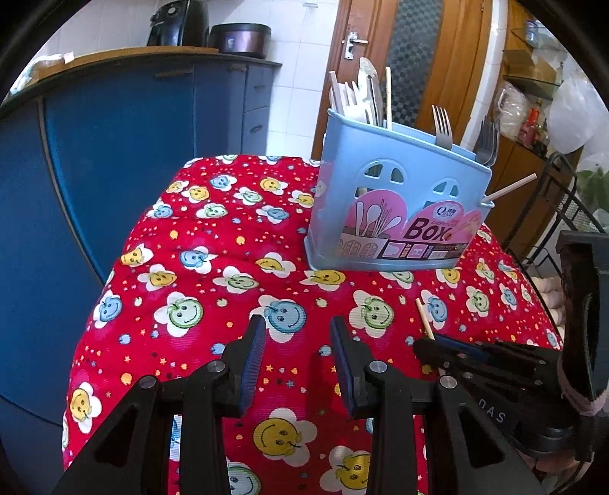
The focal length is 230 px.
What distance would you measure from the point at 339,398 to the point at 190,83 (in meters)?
0.760

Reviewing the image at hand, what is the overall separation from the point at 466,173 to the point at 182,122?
0.685 metres

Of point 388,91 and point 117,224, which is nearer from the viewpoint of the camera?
point 388,91

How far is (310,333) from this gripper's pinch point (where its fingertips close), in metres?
0.038

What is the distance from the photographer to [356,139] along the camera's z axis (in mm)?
135

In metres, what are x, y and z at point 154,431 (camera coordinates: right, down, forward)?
(-0.043, 0.050, 0.045)

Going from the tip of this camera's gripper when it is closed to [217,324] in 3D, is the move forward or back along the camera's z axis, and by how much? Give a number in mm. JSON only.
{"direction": "forward", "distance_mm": 24}

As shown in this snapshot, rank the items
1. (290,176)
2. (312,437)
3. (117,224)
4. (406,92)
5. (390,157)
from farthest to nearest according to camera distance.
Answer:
(406,92) → (117,224) → (290,176) → (390,157) → (312,437)

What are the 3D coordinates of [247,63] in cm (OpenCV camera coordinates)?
(-21.8, -82.2, 70.5)

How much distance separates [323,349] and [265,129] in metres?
1.394

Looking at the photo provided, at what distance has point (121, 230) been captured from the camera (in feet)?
1.441

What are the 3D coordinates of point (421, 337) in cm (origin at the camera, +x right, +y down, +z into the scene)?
(10.3, 6.5, 17.4)

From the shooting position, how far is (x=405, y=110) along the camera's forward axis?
1.028m

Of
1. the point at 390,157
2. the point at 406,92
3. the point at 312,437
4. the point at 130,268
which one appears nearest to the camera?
the point at 312,437

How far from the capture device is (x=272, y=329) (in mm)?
159

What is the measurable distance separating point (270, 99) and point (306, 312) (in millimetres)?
1390

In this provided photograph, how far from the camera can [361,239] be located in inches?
7.58

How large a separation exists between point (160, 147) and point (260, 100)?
2.517 ft

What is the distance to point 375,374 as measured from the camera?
0.073 m

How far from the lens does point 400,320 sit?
180 millimetres

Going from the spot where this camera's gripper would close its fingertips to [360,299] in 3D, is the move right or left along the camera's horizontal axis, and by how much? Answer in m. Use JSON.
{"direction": "right", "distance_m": 0.049}

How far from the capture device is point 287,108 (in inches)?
46.15

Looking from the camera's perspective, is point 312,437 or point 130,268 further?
point 130,268

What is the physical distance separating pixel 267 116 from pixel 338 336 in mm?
1418

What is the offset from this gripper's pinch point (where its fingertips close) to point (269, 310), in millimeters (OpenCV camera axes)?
(-22, 1, 37)

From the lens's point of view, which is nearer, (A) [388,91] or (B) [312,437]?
(B) [312,437]

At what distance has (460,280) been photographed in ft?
0.738
